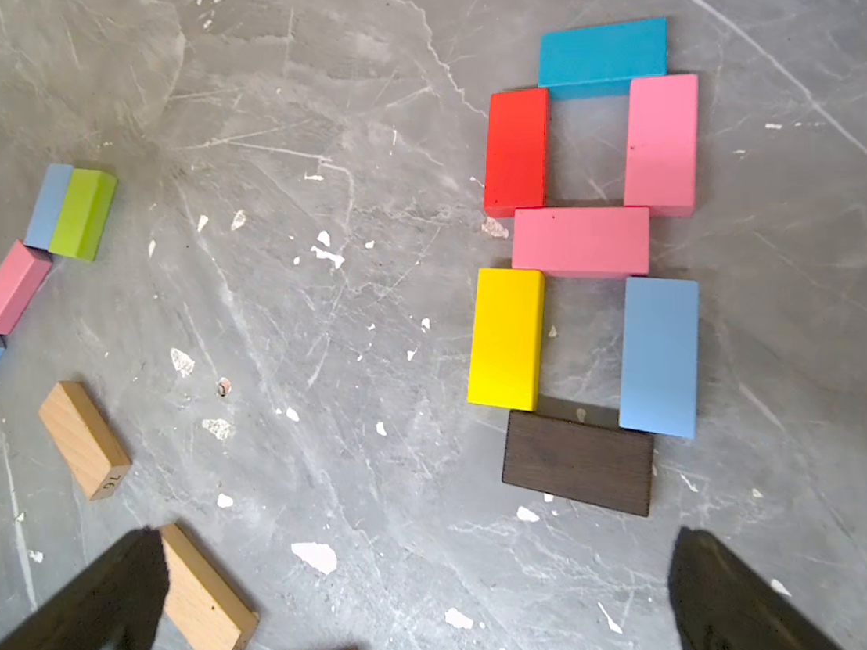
| the yellow block located at (508, 339) depth from viewpoint | 244 millimetres. |
| alignment offset from the gripper axis to the pink side block located at (661, 145) | Right: 114 millimetres, up: 23 millimetres. |
| the red block located at (516, 152) left-right relation to gripper | Right. |
| left or right from the fingertips to the pink crossbar block located at (578, 240) | Right. |
| fingertip distance (the light blue side block located at (657, 357)) | 163 millimetres. |
| sideways and up-down gripper shift to the teal block located at (603, 53) | Right: 95 millimetres, up: 55 millimetres. |
